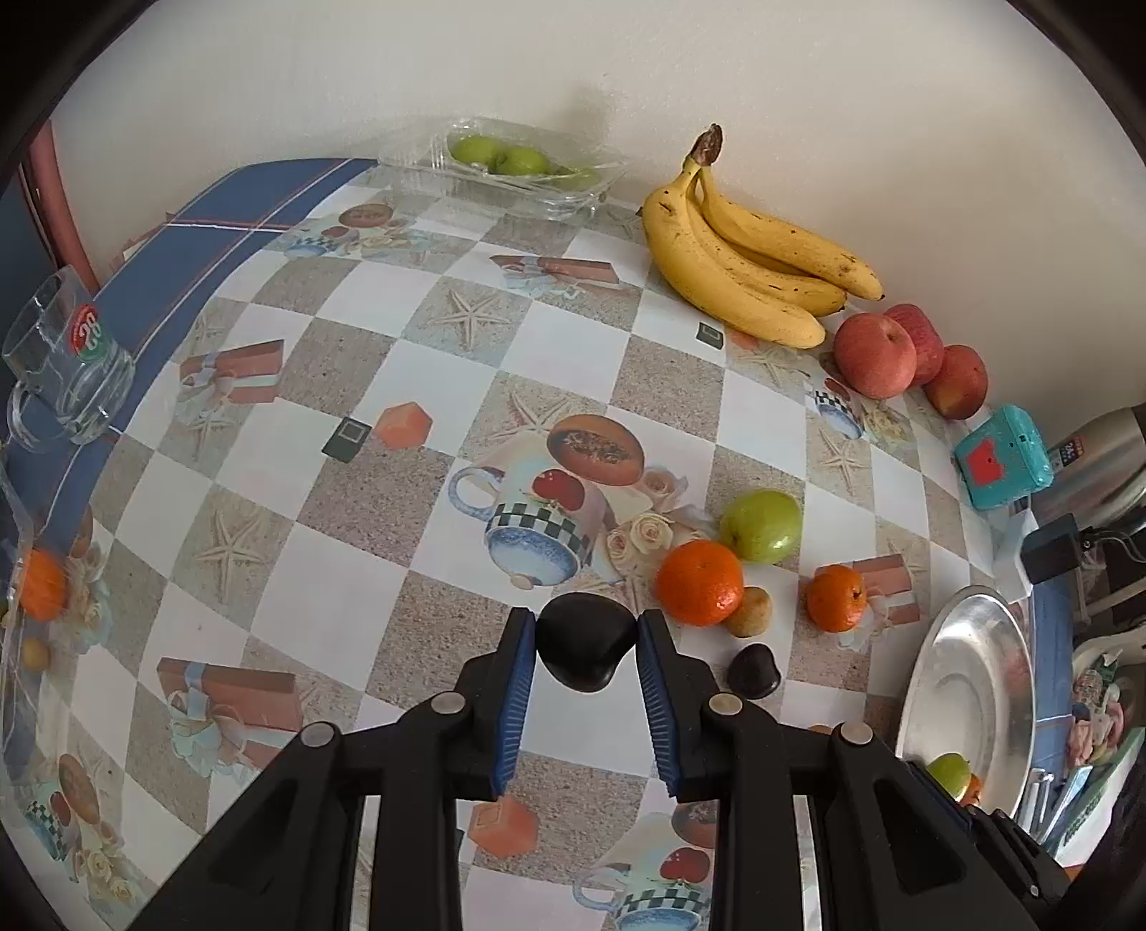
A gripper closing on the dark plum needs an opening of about 0.026 metres.
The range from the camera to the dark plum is 0.113 metres.
